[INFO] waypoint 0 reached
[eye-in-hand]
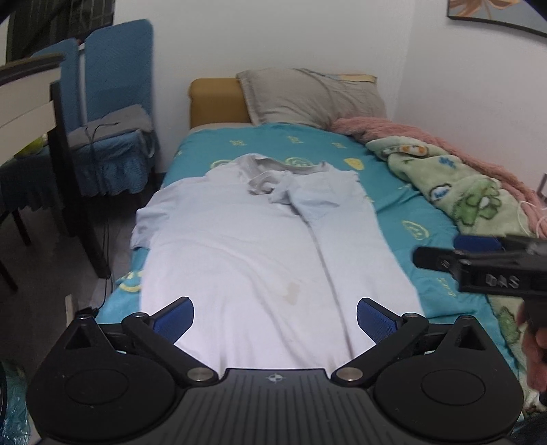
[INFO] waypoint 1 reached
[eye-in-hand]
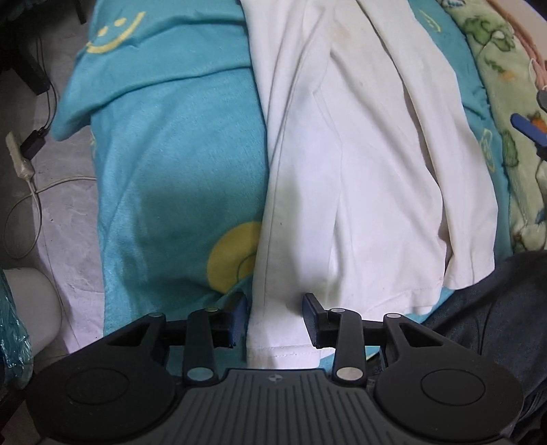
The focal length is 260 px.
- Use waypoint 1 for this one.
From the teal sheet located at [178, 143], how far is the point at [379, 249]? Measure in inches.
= 6.5
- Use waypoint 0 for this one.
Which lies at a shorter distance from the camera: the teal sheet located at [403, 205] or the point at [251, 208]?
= point at [251, 208]
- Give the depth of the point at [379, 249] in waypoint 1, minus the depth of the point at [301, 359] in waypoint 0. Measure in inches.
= -2.6
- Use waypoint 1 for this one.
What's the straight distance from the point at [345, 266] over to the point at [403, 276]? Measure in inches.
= 2.5
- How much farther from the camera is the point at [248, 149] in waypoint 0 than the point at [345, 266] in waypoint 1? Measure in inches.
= 21.5
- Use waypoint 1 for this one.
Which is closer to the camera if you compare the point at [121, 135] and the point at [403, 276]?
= point at [121, 135]
